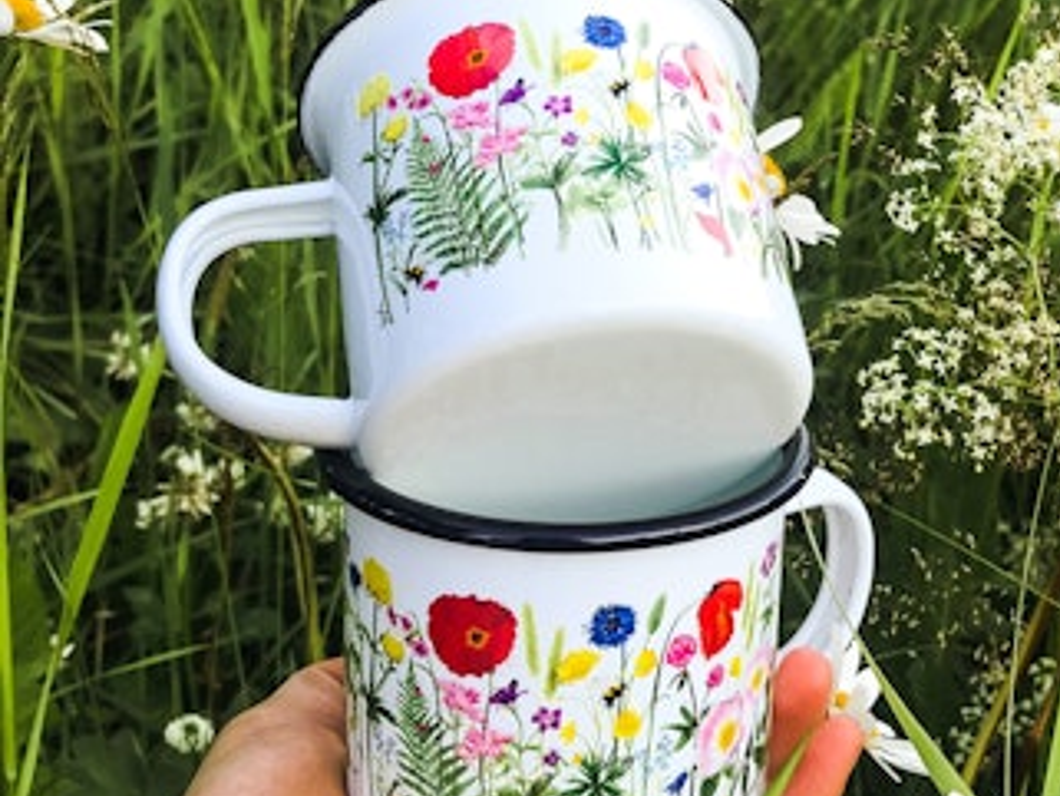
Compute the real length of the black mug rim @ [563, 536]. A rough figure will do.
I'd guess 0.09 meters.
